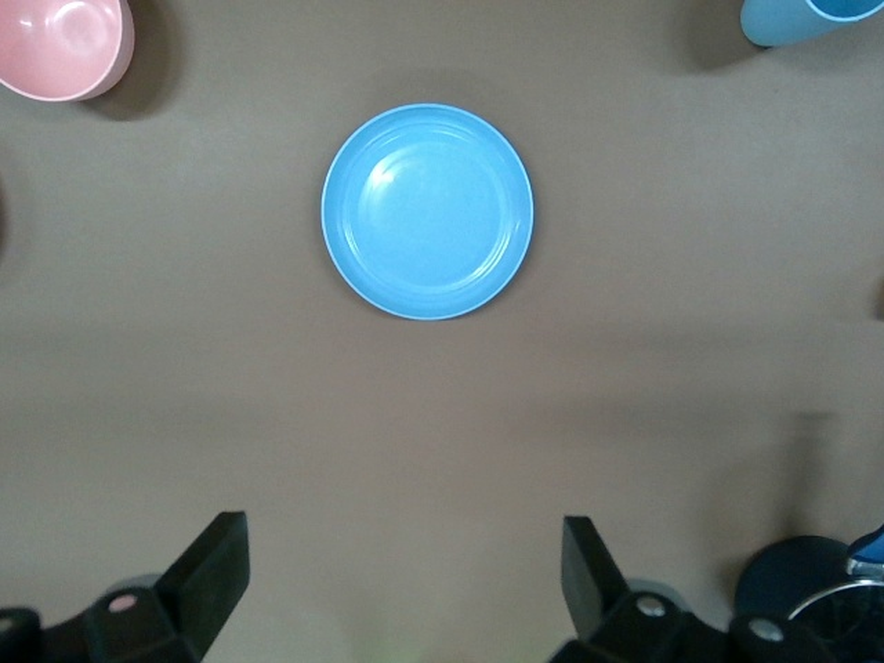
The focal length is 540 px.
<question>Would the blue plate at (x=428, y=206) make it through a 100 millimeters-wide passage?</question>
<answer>Nope</answer>
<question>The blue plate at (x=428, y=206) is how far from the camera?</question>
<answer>About 513 millimeters</answer>
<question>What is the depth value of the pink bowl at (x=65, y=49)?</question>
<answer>About 484 millimeters</answer>
